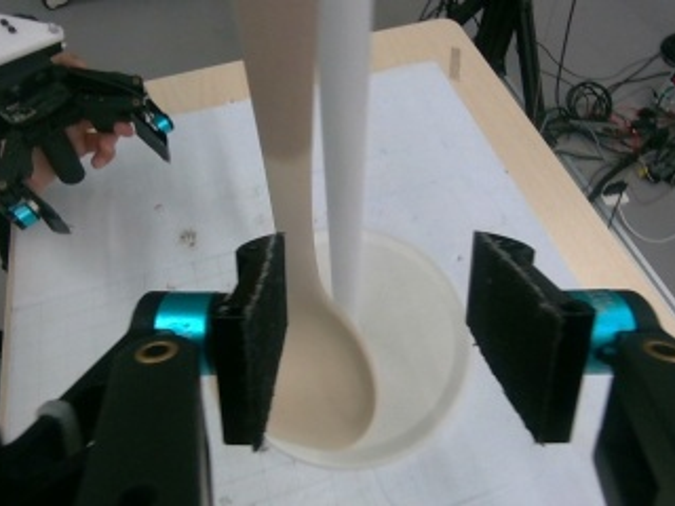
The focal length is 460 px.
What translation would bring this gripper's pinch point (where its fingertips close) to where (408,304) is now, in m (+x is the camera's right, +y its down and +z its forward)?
(0.053, 0.036, 0.283)

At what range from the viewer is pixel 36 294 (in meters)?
0.42

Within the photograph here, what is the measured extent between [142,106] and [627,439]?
380 mm

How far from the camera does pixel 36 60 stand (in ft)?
1.04

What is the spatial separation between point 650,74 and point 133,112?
65.94 inches

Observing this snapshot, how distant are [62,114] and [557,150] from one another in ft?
4.26

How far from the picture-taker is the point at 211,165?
1.634ft

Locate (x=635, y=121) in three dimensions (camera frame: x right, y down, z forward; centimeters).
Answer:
(86.7, -38.3, 133.6)

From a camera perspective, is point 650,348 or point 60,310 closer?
point 650,348

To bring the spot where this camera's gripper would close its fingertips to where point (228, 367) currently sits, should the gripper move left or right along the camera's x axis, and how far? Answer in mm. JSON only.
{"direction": "left", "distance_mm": 26}

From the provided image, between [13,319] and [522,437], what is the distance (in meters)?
0.45

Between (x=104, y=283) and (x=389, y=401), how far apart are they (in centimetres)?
28.3

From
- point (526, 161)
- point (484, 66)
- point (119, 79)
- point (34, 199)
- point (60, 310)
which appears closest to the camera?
point (34, 199)

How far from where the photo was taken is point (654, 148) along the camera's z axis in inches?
50.27

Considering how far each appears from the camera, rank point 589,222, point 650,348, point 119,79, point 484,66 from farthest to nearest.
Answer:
point 484,66 > point 589,222 > point 119,79 > point 650,348

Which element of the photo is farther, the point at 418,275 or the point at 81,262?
the point at 81,262

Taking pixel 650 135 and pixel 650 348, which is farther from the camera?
pixel 650 135

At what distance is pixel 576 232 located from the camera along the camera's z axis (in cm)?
45.2

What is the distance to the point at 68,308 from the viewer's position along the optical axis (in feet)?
1.36

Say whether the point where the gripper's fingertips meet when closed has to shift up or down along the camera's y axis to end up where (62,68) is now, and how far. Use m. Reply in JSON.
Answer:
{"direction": "up", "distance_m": 0.150}

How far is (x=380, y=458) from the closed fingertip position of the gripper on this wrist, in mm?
261

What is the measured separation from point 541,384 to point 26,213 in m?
0.34

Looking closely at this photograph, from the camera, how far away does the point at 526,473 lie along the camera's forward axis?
1.110ft

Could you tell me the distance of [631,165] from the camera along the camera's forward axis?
50.23 inches

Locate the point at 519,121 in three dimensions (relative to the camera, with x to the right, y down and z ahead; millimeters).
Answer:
(212, -154, 535)

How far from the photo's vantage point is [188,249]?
1.453 ft

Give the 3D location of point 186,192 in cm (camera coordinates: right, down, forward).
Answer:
(-15.9, -6.3, 48.0)
